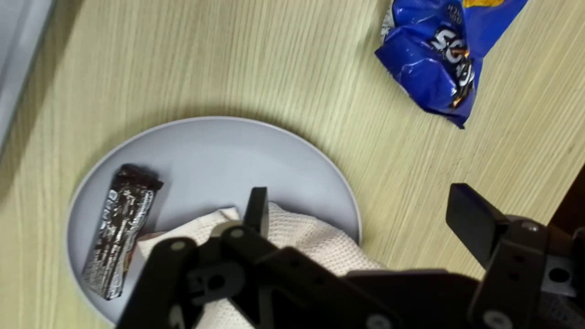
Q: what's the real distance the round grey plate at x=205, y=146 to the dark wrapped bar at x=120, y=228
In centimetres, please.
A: 9.5 centimetres
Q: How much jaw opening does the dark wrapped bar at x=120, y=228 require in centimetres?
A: 3.2 centimetres
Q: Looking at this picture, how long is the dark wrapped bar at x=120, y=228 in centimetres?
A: 11.7 centimetres
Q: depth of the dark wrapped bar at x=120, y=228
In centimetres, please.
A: 27.1 centimetres
